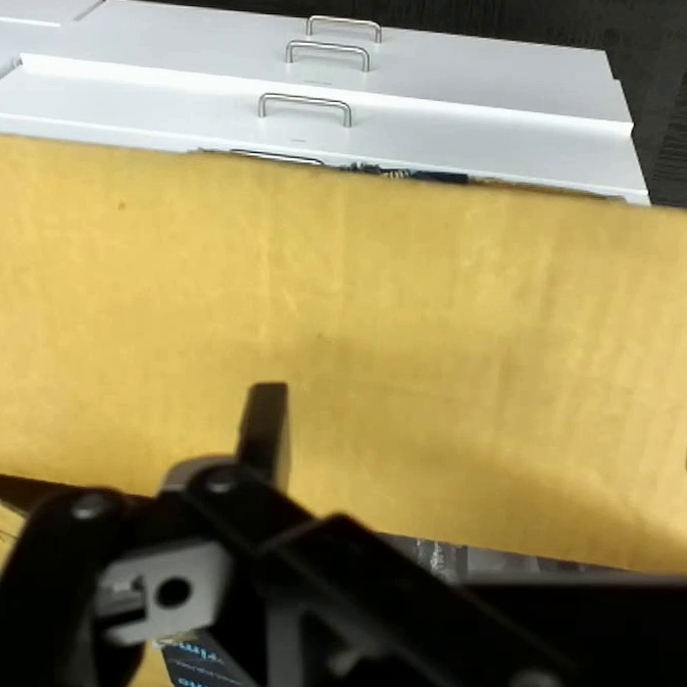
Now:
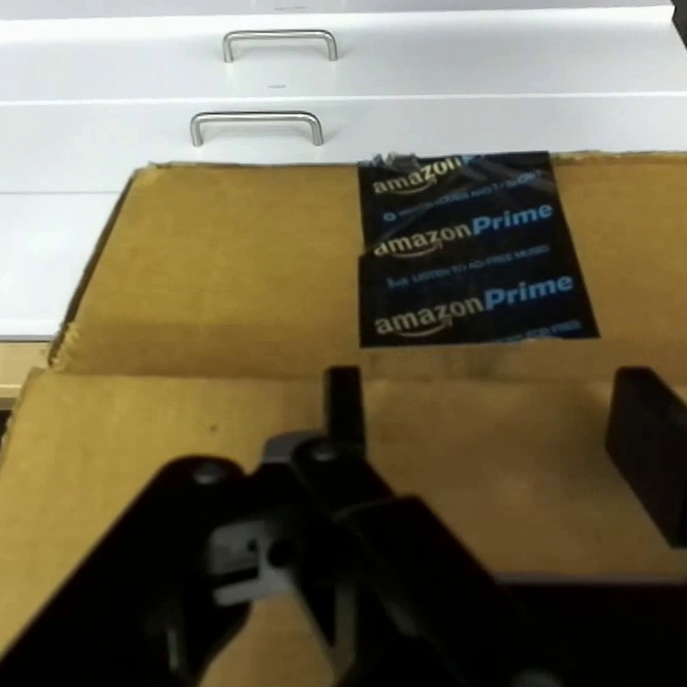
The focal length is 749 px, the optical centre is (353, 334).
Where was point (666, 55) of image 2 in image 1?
[618, 159]
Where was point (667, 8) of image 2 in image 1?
[627, 124]
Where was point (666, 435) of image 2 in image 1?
on the gripper
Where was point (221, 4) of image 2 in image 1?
[261, 72]
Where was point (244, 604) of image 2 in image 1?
on the gripper
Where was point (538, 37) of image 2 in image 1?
[519, 132]
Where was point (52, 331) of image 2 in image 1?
hidden
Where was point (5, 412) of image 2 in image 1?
hidden
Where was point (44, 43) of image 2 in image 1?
[111, 82]
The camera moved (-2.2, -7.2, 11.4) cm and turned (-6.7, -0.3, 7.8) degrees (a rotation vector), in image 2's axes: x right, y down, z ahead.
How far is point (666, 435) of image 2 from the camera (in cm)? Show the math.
Match in image 1: it moves with the camera, so can't triangulate
Depth by eye ≈ 13.9 cm
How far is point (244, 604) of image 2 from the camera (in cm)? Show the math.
Match in image 1: it moves with the camera, so can't triangulate
Depth by eye ≈ 11.9 cm
